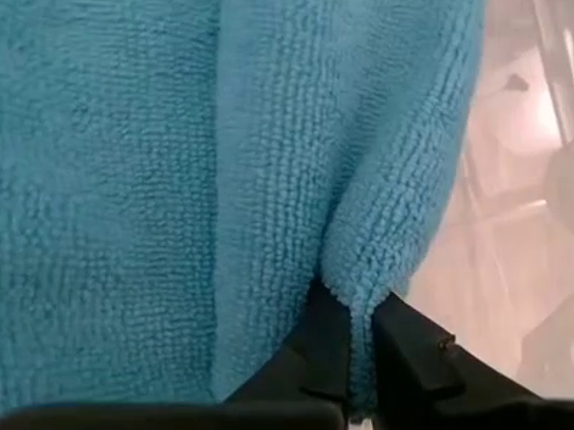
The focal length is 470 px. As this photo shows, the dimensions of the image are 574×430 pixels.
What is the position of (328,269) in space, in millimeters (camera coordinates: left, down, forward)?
(-9, 12, 101)

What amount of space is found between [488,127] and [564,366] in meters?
0.095

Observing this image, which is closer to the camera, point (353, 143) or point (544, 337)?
point (353, 143)

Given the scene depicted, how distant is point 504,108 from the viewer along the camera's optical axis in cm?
17.5

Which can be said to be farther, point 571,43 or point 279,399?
point 571,43

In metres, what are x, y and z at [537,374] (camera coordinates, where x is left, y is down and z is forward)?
(-0.091, 0.058, 0.163)

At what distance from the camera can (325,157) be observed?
111 millimetres

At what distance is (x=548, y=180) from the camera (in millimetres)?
180

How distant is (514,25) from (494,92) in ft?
0.111

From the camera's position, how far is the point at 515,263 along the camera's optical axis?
16.7cm

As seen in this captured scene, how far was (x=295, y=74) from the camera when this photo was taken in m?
0.112

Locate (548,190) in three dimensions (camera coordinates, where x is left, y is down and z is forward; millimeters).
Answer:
(-104, -10, 179)

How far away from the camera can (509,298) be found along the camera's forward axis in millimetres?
163

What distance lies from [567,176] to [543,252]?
36 millimetres

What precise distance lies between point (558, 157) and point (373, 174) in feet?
0.393

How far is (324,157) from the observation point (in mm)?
110

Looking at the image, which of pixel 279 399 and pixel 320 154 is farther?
pixel 320 154

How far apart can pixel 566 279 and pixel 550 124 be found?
6.3 centimetres

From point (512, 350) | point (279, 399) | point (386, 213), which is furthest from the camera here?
point (512, 350)

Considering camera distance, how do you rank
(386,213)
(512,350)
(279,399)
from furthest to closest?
(512,350) → (386,213) → (279,399)

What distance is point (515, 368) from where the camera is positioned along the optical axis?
0.159 meters

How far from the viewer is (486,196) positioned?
16.5cm
